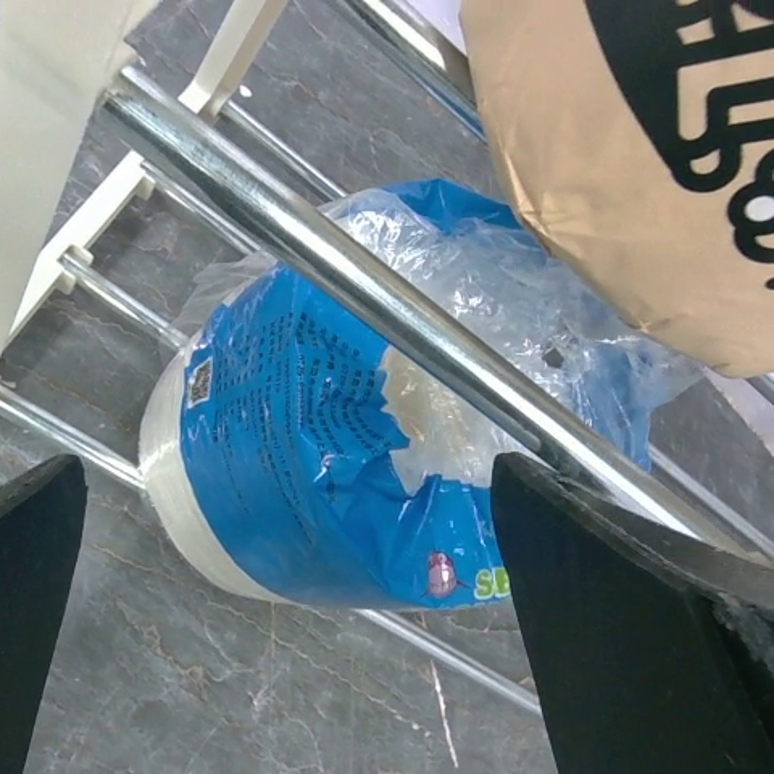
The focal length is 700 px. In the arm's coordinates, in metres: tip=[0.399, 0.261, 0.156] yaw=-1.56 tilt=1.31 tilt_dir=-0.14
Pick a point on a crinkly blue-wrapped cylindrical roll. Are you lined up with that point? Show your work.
Crinkly blue-wrapped cylindrical roll: pixel (307, 450)
Going straight down, the gripper lands at: (239, 493)
Offset right in the image: about 0.005 m
Offset up in the image: about 0.005 m
Image right, in the arm's axes = (cos(yaw), sin(yaw)) = (cos(-1.56), sin(-1.56)) = (0.011, -1.000)
Image up, in the arm's axes = (-sin(yaw), cos(yaw)) = (1.000, 0.011)
Move = offset right * image right + offset up * image up = 0.005 * (0.011, -1.000) + 0.005 * (1.000, 0.011) = (0.005, -0.005) m
New position = tip + move = (0.399, 0.261) + (0.005, -0.005) = (0.404, 0.256) m
Length of the move = sqrt(0.005^2 + (-0.005)^2) = 0.007 m
Lined up (within 0.02 m)? 0.007 < 0.02, so yes
